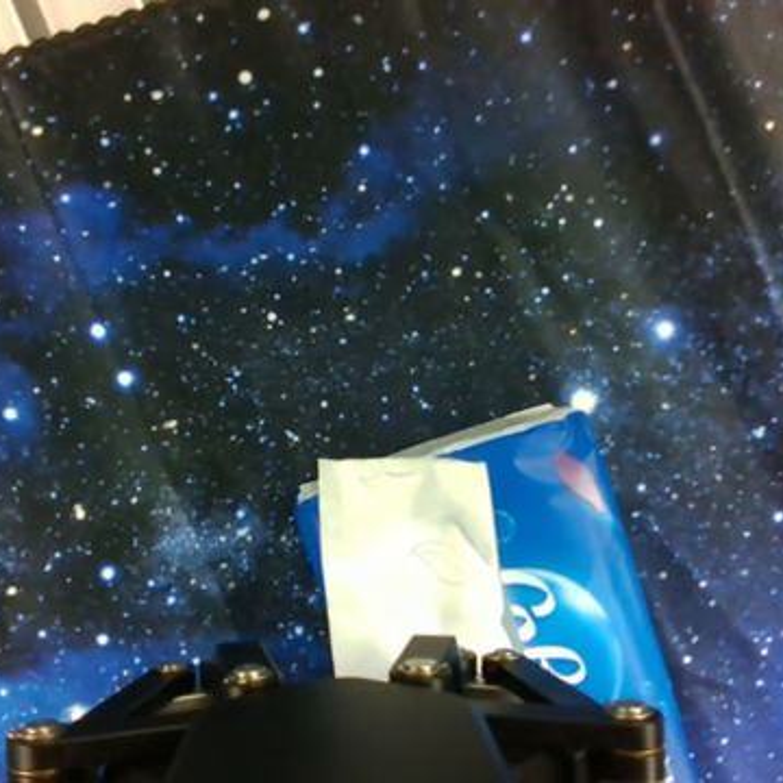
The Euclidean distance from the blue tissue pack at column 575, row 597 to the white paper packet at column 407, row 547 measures 0.053 m.
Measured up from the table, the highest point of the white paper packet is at 0.053 m.
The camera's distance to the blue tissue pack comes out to 0.294 m.
